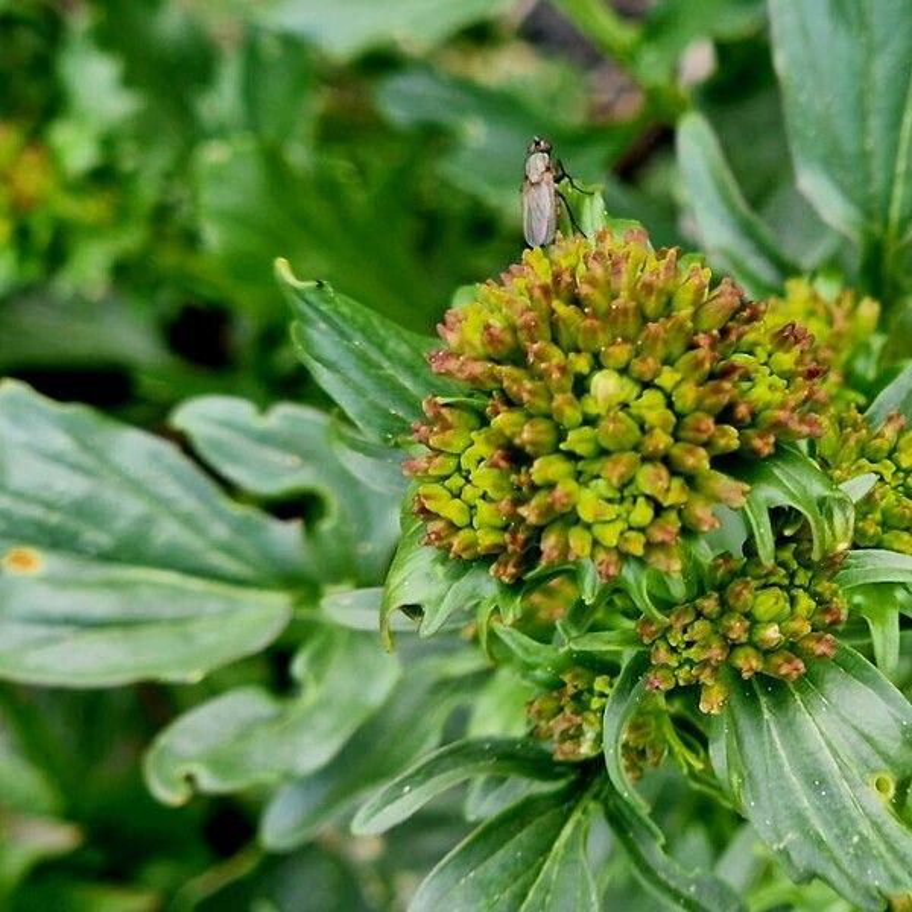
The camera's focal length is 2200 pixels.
1. Say the depth of the fly.
14.6 cm
2. Say the depth of the flower cluster near [604, 408].
13.3 cm
3. Say the depth of the bright green leaf near [272, 721].
18.1 cm
